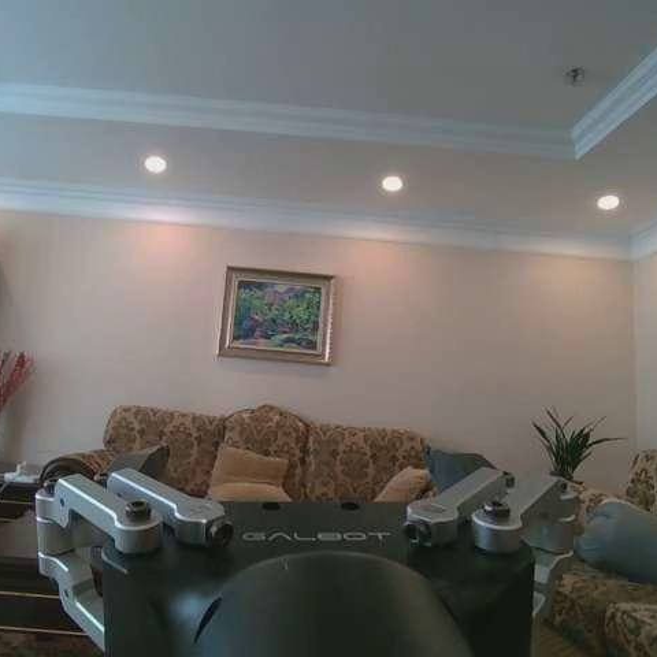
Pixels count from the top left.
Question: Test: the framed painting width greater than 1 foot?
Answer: Yep.

